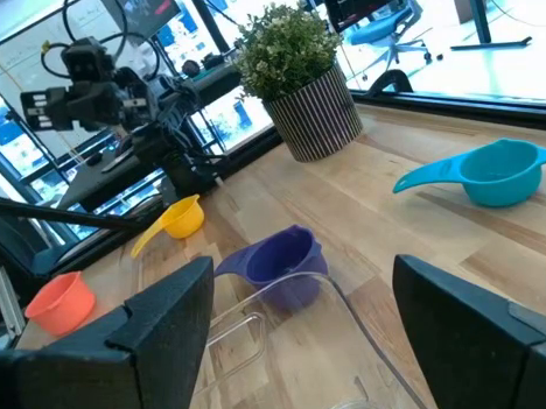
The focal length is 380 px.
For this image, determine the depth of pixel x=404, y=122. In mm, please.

571 mm

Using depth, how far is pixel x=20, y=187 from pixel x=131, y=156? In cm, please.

230.7 cm

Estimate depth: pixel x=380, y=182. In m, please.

0.465 m

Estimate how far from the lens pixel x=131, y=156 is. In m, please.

1.142 m

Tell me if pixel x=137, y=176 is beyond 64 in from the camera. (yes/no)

no

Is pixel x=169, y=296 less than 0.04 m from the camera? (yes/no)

no

